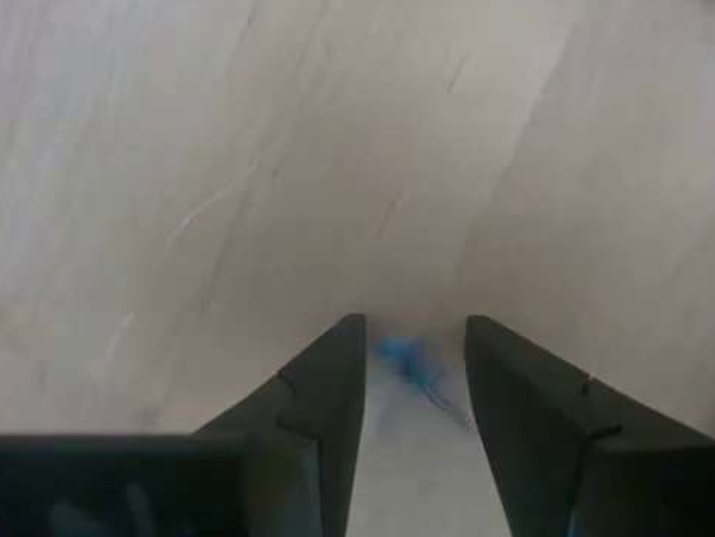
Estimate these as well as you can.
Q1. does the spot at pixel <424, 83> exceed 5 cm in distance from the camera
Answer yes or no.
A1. Yes

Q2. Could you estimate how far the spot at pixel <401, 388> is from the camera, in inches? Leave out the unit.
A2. 4.5

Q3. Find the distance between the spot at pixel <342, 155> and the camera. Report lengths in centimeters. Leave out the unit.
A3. 10.3

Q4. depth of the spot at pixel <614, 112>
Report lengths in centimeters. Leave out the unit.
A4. 10.1

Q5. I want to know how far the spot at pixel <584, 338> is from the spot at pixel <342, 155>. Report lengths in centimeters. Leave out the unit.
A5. 6.9

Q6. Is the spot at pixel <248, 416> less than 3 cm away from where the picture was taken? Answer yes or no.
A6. No

